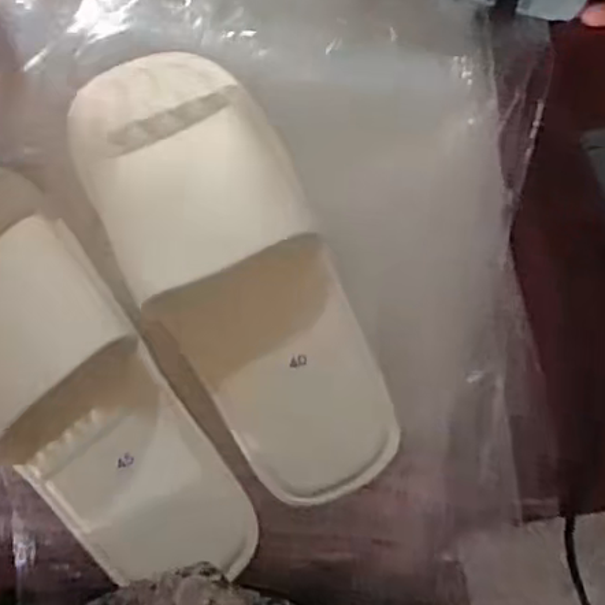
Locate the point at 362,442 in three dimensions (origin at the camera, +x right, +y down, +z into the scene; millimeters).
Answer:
(33, 78, 448)

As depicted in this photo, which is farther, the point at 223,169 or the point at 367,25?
the point at 367,25

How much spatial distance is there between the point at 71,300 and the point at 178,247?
6.4 cm

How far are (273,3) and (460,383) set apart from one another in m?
0.26

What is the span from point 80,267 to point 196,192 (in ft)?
0.25

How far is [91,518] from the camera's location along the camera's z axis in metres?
0.43

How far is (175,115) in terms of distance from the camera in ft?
1.43

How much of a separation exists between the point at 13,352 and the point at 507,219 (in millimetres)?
294

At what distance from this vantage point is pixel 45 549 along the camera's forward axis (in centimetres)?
44.6

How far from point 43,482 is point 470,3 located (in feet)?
1.29

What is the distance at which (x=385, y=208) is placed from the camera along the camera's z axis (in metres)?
0.46

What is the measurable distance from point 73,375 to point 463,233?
0.24 meters

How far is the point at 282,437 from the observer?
17.47 inches

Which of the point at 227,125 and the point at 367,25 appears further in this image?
the point at 367,25

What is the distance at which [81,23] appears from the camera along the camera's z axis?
43.4 cm

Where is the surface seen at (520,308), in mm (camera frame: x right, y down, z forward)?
(126, 2, 463)

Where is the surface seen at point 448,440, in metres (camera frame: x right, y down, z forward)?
(0.082, 0.077, 0.457)

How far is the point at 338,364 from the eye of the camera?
447mm

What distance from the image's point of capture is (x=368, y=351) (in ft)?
1.48

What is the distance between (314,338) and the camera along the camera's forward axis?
17.50 inches

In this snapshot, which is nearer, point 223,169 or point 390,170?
point 223,169
